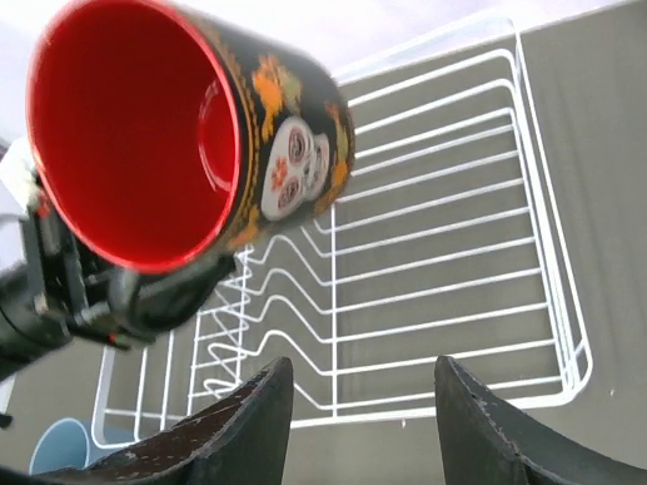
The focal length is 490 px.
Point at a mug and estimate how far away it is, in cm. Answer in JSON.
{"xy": [188, 135], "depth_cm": 27.2}
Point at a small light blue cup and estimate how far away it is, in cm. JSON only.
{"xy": [65, 445], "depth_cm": 46.8}
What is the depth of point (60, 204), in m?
0.210
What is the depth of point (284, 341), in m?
0.505
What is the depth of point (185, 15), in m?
0.185
